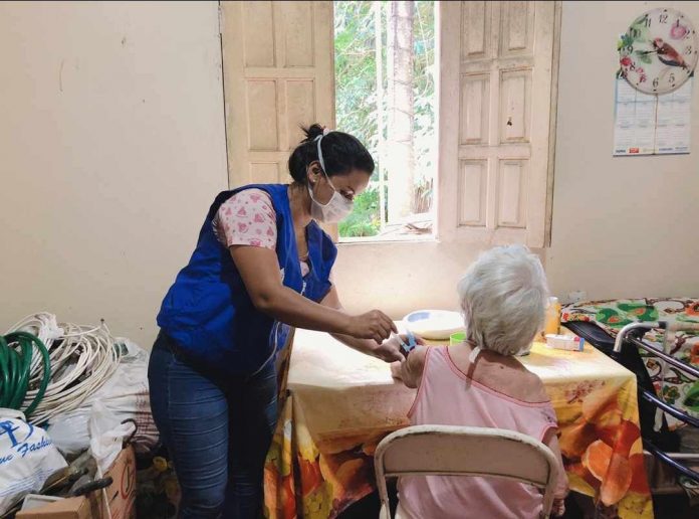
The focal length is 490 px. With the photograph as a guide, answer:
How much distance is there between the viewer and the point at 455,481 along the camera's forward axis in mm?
1117

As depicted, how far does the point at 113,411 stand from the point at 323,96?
1.55 meters

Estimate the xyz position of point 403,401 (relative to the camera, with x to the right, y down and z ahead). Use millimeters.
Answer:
(164, 433, 1490)

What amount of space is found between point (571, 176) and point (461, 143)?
2.05ft

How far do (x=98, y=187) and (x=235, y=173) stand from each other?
64 centimetres

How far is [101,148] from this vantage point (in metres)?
2.25

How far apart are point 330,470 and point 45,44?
2154mm

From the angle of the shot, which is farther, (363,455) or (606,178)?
(606,178)

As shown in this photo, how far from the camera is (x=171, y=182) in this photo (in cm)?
231

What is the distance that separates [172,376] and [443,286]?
5.25 feet

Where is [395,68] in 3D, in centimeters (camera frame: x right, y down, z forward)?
(39, -163, 420)

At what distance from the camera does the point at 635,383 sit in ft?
4.92

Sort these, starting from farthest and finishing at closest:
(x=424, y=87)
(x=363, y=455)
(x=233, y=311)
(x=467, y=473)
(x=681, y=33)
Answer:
(x=424, y=87) > (x=681, y=33) > (x=363, y=455) > (x=233, y=311) > (x=467, y=473)

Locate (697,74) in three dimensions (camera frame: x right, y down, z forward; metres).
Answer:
(1.74, -0.92, 2.45)

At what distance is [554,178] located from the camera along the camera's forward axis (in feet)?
8.13

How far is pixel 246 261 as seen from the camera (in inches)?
44.3

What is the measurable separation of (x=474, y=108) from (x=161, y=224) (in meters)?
1.59

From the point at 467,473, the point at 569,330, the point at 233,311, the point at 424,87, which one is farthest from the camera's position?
the point at 424,87

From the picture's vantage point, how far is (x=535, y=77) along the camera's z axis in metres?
2.20

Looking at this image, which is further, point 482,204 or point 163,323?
point 482,204

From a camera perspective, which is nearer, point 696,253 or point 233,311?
point 233,311

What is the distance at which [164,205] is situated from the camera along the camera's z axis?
2322 millimetres

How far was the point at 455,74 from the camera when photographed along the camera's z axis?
231 centimetres
